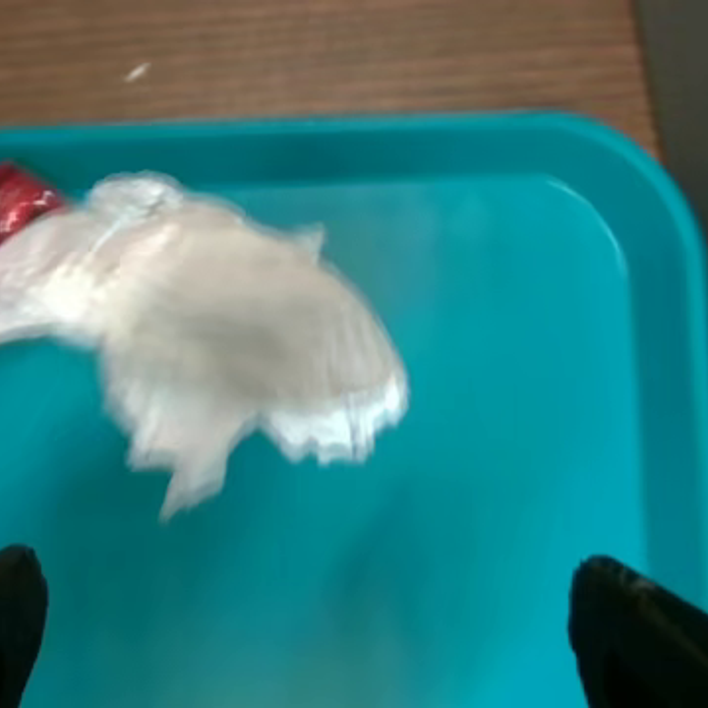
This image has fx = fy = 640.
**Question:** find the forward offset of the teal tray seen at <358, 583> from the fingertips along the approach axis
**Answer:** 6.7cm

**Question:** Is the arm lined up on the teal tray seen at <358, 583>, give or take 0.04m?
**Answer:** no

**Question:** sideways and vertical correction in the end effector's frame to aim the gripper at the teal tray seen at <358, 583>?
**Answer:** right by 1.5cm; down by 6.9cm

